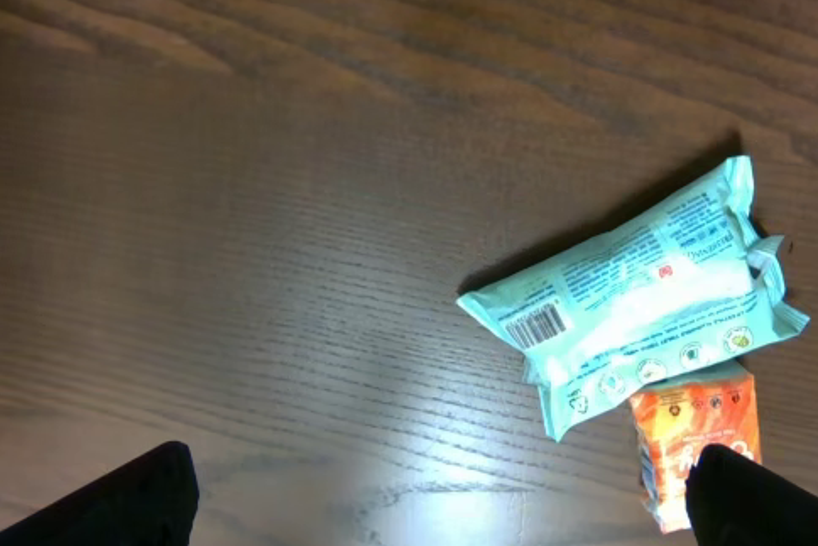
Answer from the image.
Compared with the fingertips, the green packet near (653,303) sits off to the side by 91 millimetres right.
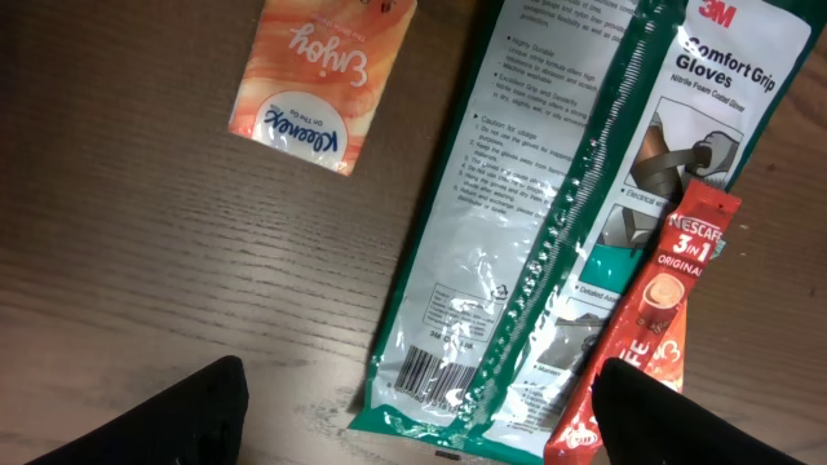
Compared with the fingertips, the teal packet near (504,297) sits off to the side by 43 millimetres right.
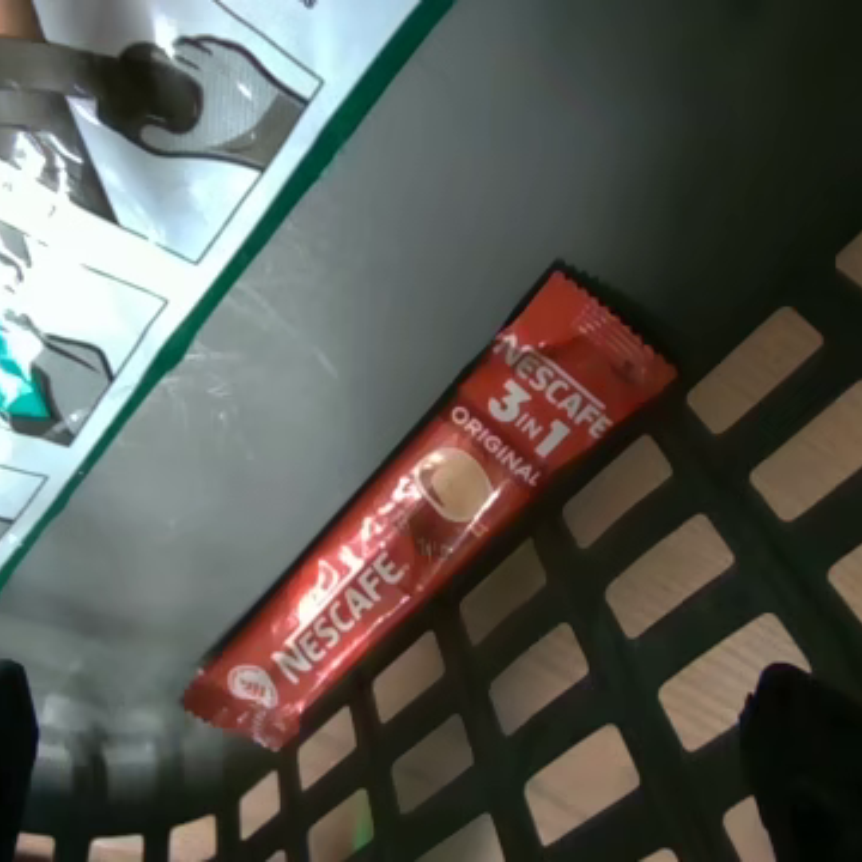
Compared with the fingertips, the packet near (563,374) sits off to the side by 39 millimetres right.
